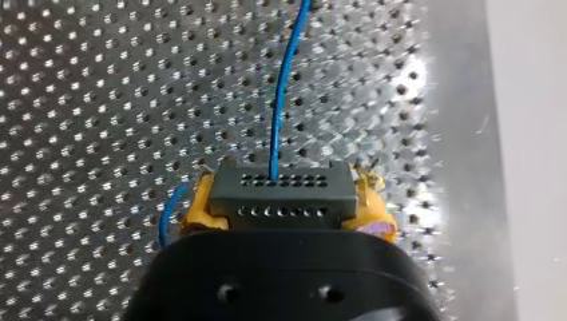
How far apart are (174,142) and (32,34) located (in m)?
0.142

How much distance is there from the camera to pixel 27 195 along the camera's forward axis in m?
0.313

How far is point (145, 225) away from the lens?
12.24 inches

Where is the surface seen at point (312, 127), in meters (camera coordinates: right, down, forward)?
(0.024, -0.029, 0.313)

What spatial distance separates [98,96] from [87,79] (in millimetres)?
16

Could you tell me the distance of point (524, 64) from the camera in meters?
0.315

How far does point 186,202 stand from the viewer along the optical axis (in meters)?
0.312

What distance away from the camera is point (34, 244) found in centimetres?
31.1

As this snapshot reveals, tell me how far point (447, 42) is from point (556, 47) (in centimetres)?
8.7

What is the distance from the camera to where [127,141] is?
12.35 inches

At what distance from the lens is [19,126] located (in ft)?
1.034

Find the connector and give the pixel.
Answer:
(282, 189)

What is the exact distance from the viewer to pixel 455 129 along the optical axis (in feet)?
1.022

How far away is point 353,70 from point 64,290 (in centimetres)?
28.2

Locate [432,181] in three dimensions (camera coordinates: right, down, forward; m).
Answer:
(0.116, 0.013, 0.310)
